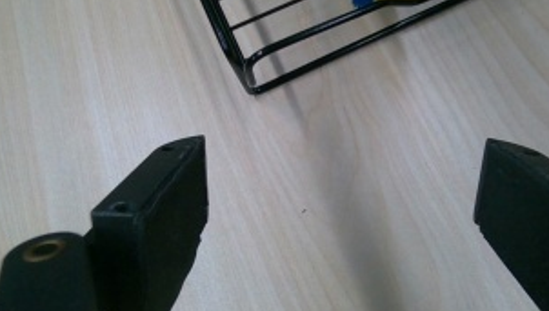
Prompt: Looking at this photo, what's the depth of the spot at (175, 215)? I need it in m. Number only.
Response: 0.081

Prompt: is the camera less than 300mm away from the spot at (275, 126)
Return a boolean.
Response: true

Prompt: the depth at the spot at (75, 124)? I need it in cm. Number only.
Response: 21.6

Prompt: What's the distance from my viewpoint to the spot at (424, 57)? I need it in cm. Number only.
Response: 19.4

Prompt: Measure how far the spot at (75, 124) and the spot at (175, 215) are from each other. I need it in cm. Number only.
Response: 16.2

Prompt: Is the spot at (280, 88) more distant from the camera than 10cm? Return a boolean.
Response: true

